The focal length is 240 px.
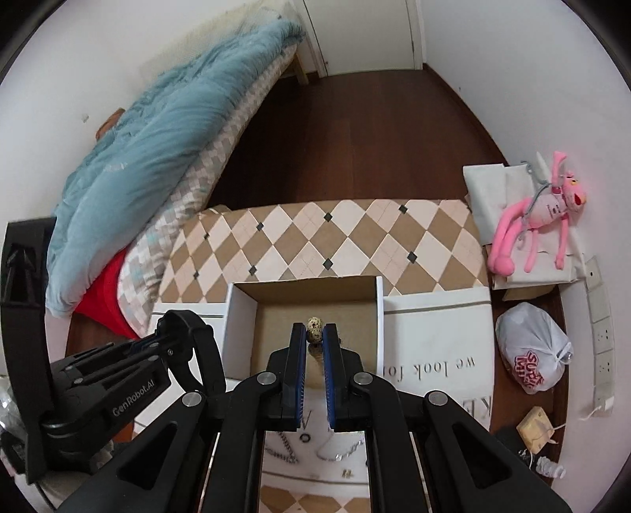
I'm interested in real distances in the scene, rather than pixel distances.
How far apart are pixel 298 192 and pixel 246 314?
84.6cm

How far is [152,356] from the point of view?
0.111 m

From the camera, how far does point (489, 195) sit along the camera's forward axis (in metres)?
0.579

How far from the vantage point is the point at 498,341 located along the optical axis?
54.5 cm

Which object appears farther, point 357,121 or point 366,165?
point 357,121

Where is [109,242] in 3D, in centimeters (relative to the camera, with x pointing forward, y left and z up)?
(39.3, 45.0, 5.8)

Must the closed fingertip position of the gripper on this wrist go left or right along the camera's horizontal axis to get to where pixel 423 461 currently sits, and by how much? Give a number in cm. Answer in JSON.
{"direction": "right", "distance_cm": 3.0}

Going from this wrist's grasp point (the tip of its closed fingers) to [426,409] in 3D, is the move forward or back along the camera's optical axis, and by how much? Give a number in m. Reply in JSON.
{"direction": "back", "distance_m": 0.071}

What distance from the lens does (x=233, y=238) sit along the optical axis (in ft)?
1.377

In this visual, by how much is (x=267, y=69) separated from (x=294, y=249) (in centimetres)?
112.4

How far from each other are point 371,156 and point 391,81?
3.393ft

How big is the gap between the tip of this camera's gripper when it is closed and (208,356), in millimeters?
91

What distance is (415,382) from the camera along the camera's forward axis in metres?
0.249

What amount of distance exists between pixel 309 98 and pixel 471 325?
1835mm

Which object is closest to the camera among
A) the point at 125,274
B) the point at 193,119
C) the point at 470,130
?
the point at 125,274

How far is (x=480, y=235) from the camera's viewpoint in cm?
60.1

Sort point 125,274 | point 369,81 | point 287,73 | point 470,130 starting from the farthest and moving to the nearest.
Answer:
point 287,73 → point 369,81 → point 470,130 → point 125,274

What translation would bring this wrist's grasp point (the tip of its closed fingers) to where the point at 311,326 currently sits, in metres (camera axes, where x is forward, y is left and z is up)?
(-0.001, 0.002, 0.006)

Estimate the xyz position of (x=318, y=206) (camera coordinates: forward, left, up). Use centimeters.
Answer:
(39.8, -0.9, 10.2)

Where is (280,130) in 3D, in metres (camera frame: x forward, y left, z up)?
(1.345, 0.202, 0.866)

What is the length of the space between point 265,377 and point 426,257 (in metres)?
0.297

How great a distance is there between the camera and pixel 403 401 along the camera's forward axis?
6.7 cm

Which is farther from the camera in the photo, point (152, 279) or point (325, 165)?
point (325, 165)

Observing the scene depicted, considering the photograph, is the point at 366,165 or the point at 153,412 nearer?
the point at 153,412

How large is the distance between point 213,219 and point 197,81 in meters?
0.604

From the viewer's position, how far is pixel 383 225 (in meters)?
0.352

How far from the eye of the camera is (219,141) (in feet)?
2.086
